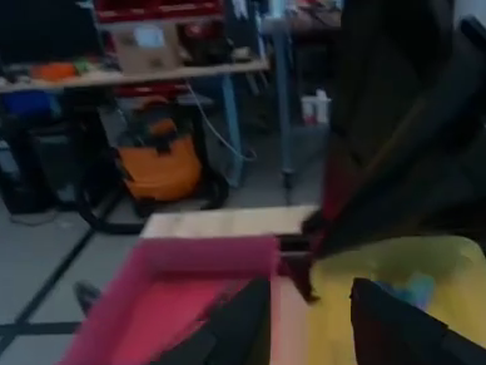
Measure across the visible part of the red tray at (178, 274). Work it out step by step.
Physical size: about 23.4 cm
Opposite edges: (65, 355), (242, 237)
Size in the image = sqrt((242 - 65)^2 + (355 - 237)^2) = 213 px
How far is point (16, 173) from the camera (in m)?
2.55
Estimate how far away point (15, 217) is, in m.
2.62
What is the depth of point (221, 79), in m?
2.74
